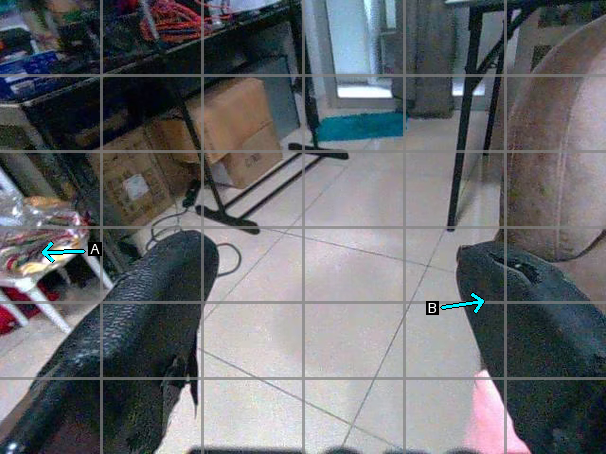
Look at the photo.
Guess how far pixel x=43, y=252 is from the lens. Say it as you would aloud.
one thousand one hundred thirty-nine millimetres
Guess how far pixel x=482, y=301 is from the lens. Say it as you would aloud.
eighty-eight millimetres
